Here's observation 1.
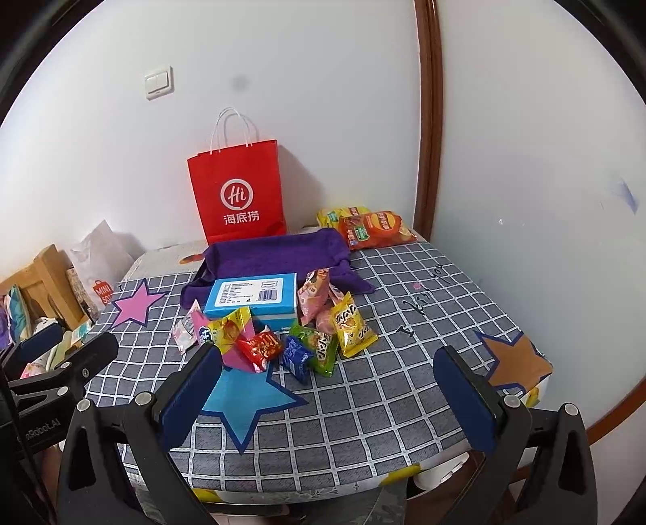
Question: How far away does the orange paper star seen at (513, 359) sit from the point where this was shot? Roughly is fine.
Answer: ~31 centimeters

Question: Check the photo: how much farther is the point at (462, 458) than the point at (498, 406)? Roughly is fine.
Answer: ~15 centimeters

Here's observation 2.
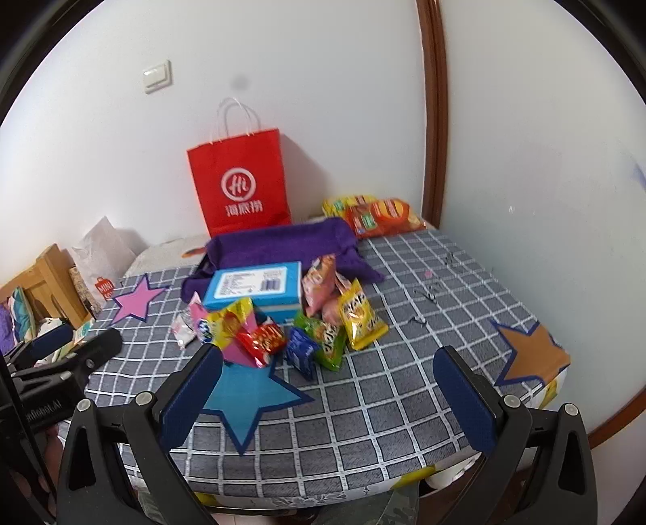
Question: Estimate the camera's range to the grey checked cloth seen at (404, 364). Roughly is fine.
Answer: ~30 centimeters

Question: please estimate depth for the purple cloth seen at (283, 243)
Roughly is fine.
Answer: ~59 centimeters

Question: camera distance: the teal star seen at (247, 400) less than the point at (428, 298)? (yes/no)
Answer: Yes

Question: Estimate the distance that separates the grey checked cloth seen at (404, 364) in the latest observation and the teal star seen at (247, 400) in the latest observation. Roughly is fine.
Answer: ~21 centimeters

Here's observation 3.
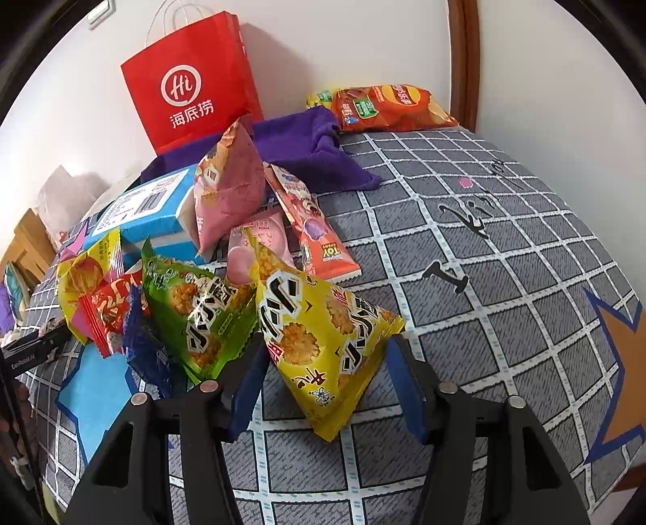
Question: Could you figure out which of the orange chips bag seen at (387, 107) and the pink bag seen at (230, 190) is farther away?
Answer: The orange chips bag

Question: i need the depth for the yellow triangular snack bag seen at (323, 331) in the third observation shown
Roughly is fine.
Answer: ~9 centimeters

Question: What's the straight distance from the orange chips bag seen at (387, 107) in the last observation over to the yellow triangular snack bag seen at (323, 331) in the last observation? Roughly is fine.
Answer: ~36 centimeters

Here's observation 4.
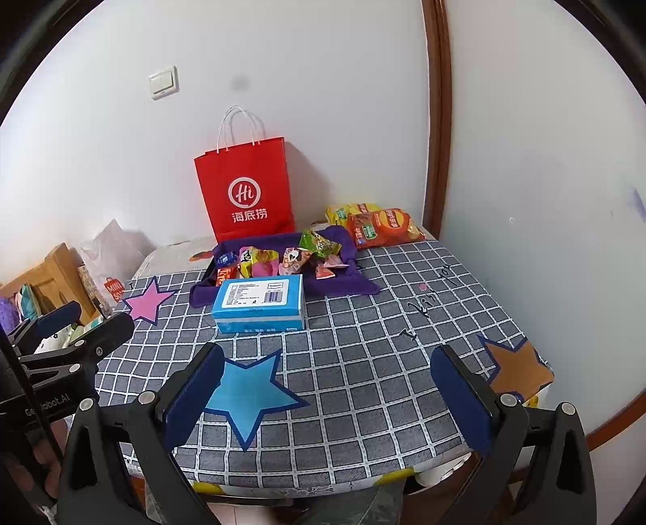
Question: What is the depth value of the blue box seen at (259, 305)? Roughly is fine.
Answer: ~39 centimeters

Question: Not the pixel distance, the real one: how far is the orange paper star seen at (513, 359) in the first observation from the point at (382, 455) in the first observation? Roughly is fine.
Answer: ~26 centimeters

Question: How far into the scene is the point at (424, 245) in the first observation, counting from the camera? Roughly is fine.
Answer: ~64 centimeters

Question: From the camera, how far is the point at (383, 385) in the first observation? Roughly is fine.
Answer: ~31 centimeters

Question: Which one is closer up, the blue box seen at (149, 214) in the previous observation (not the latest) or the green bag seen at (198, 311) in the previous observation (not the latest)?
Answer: The green bag

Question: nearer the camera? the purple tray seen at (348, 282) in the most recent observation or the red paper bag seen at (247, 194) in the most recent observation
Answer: The purple tray

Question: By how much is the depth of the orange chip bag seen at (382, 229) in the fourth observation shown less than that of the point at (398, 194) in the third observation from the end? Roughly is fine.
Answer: 17 centimeters

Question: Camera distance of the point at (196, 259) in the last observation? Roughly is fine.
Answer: ~63 centimeters

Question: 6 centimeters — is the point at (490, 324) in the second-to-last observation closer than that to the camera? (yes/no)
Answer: No

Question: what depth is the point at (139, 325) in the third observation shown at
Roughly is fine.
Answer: ~9 centimeters

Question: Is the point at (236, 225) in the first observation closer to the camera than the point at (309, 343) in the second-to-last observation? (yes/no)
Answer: No

